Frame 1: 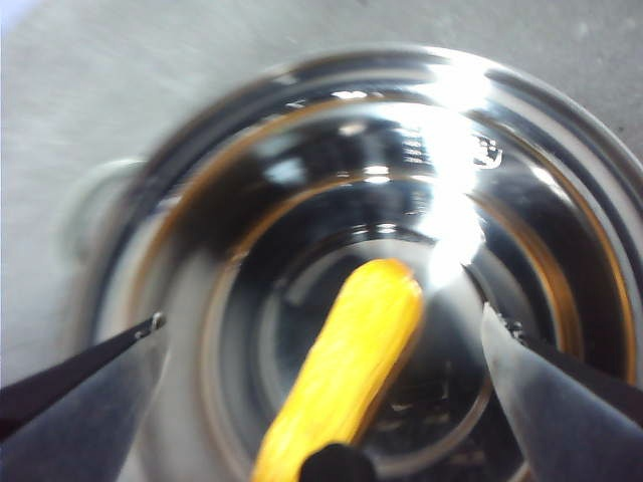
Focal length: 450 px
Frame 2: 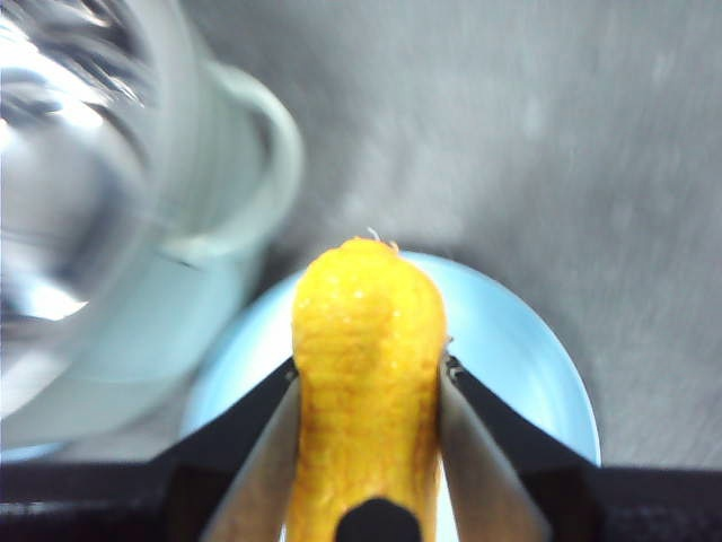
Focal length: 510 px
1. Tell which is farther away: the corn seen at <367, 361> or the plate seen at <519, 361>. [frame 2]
The plate.
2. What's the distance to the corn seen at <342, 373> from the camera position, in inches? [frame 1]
8.0 inches.
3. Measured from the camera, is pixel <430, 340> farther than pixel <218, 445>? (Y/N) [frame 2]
Y.
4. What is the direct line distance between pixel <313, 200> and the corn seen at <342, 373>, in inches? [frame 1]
3.8 inches.
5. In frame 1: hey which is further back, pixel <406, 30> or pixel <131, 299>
Pixel <406, 30>.
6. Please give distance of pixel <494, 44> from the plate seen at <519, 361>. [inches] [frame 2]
7.7 inches.
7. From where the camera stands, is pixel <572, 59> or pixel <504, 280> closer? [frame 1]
Pixel <504, 280>.
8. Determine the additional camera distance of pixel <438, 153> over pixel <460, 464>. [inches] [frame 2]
7.9 inches.
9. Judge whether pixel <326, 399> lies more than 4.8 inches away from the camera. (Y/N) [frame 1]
Y.
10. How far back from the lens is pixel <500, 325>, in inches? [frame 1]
4.8 inches.
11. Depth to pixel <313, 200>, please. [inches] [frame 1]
9.8 inches.
